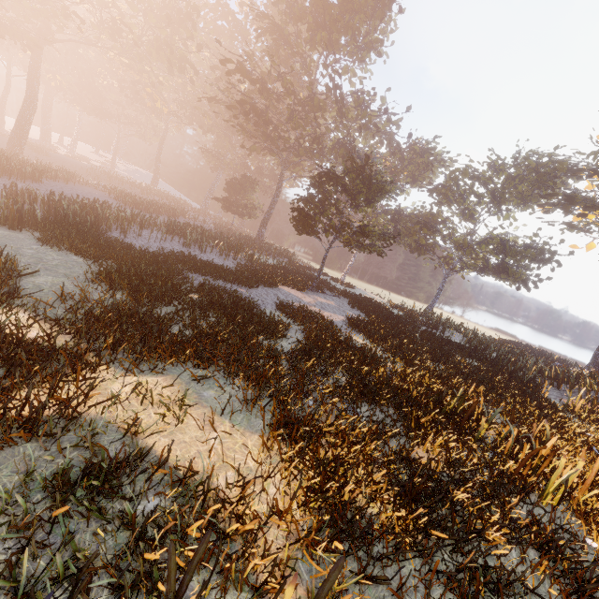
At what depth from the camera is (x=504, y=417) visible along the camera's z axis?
29.6 feet

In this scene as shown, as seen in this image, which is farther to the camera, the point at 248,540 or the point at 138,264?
the point at 138,264

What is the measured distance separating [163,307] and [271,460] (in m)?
6.08

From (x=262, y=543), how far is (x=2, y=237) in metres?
12.3

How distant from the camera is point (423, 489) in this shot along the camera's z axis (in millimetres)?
4840

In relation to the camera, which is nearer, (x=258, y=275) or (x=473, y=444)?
(x=473, y=444)

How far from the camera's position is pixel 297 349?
336 inches

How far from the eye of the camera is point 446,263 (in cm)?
3812

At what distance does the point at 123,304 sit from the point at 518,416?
12.1 metres

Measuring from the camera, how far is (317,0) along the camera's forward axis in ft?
83.6

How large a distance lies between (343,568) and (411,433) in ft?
11.7

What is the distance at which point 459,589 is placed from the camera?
3.52 metres

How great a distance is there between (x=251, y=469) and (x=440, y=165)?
140ft

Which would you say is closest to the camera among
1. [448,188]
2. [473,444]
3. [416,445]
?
[416,445]

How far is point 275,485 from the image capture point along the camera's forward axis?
161 inches

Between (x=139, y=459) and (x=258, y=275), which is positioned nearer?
(x=139, y=459)

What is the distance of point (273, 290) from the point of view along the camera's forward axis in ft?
52.7

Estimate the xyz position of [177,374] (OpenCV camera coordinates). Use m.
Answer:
(-2.37, 1.46, 5.80)

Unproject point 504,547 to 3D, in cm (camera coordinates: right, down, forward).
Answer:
(283, 344, 415)

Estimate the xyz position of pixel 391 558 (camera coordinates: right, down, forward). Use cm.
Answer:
(114, 320, 371)

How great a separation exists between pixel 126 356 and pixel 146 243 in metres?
12.6

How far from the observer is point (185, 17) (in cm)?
3098

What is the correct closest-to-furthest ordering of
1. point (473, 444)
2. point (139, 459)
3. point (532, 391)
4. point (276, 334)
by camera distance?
point (139, 459), point (473, 444), point (276, 334), point (532, 391)
